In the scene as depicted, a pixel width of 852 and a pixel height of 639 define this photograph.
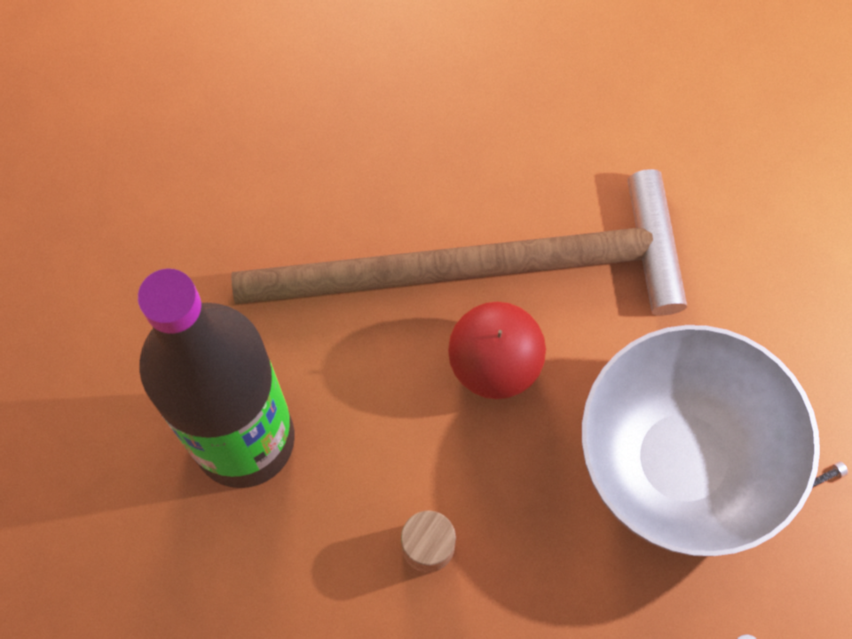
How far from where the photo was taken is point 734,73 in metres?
1.061

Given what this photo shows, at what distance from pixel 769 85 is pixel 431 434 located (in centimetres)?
39.9

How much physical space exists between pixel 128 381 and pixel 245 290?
0.111 meters

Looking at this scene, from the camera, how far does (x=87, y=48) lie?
3.505 ft

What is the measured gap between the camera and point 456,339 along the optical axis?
0.932 metres

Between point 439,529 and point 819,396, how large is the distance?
304 mm

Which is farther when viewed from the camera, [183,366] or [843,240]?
[843,240]

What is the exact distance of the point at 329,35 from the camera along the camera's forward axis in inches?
42.22

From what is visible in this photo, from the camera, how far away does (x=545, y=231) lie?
1.015 metres

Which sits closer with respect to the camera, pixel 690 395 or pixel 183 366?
pixel 183 366

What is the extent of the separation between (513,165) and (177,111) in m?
0.273

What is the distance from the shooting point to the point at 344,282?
977 mm

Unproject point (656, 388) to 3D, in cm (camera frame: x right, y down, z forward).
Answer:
(16.9, 5.1, 95.9)

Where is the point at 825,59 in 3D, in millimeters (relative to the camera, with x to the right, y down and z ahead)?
(326, -212, 1065)

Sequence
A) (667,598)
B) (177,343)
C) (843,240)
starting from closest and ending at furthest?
(177,343) → (667,598) → (843,240)

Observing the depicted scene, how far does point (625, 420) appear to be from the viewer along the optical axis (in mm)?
954

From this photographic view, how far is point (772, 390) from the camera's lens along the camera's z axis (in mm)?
932

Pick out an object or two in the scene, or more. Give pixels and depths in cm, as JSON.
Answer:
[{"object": "cylinder", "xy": [428, 541], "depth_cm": 90.0}, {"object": "hammer", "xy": [496, 259], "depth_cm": 98.1}]
